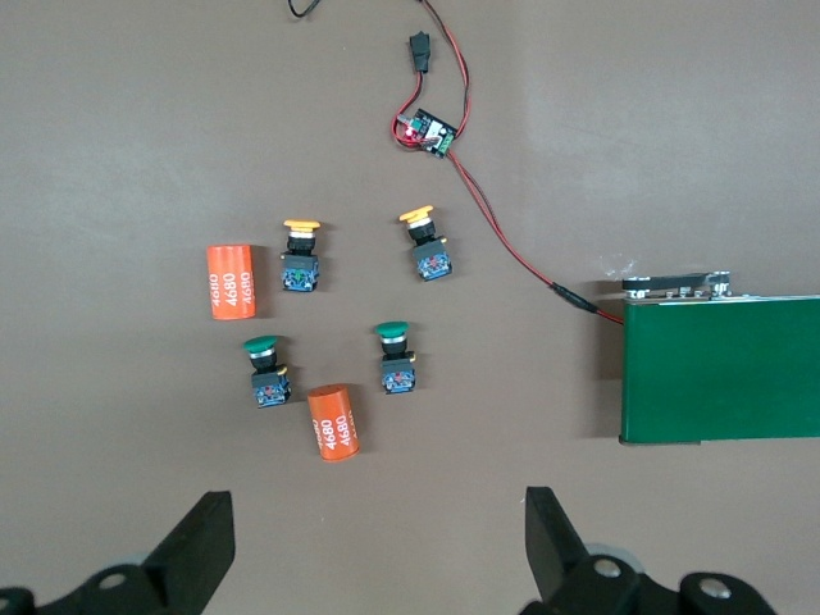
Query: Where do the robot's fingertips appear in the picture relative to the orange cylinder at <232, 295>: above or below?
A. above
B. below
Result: B. below
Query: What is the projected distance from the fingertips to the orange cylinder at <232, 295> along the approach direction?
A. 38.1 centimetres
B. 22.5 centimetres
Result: A. 38.1 centimetres
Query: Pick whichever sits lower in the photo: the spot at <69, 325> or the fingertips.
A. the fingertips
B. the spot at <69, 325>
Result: A. the fingertips
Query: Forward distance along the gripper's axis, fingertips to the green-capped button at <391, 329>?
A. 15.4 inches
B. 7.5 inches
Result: A. 15.4 inches
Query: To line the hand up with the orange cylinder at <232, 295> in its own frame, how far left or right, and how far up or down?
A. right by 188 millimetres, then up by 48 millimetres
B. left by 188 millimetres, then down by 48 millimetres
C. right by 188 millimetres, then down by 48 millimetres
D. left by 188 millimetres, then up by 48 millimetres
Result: D. left by 188 millimetres, then up by 48 millimetres
